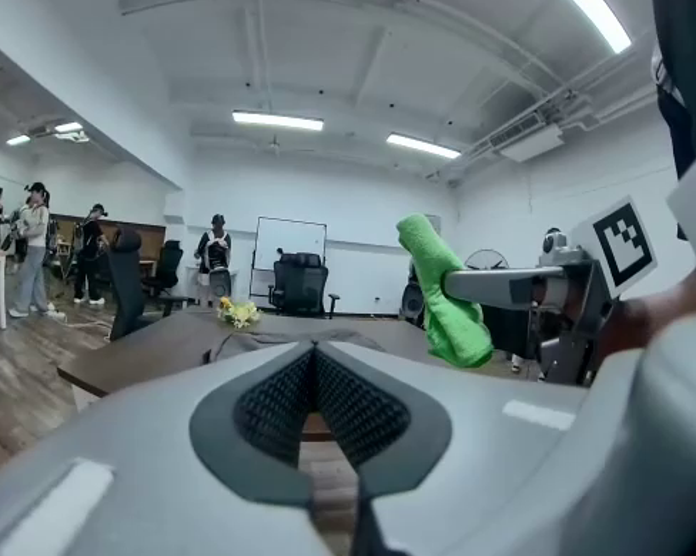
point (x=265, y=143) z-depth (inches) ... 122.5
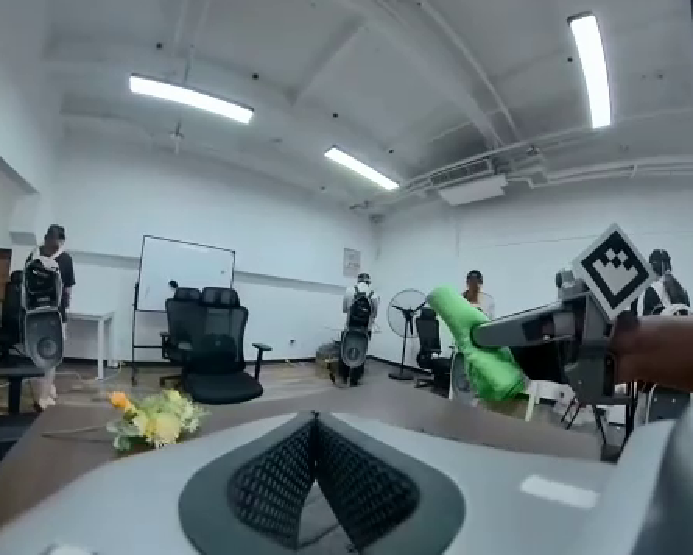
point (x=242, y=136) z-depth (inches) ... 110.0
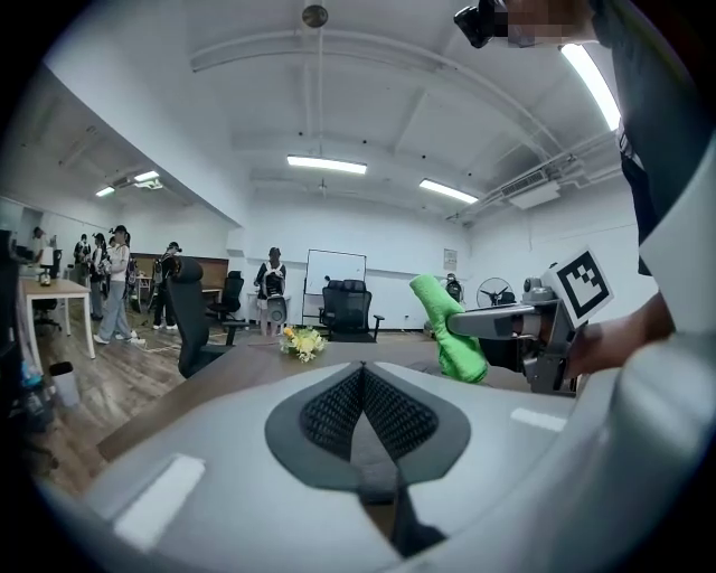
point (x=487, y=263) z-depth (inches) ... 143.1
